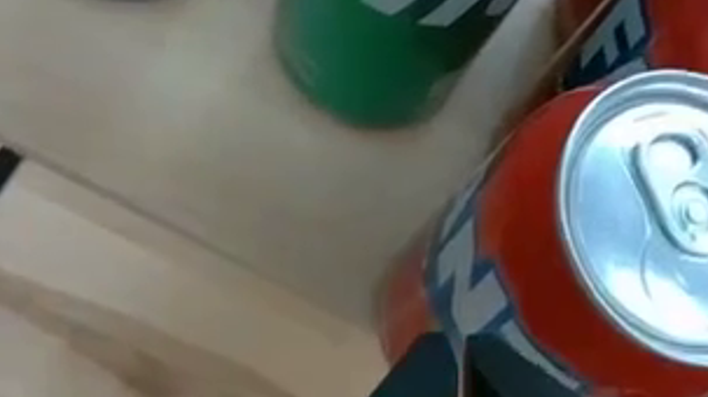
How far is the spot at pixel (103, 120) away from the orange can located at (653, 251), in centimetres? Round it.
Roughly 17 centimetres
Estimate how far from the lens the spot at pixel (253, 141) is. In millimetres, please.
Roughly 246 millimetres
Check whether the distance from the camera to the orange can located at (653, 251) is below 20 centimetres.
Yes
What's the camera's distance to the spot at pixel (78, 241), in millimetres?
Roughly 370 millimetres
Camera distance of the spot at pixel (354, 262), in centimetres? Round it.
Roughly 24 centimetres
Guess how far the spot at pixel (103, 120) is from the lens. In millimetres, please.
Roughly 240 millimetres
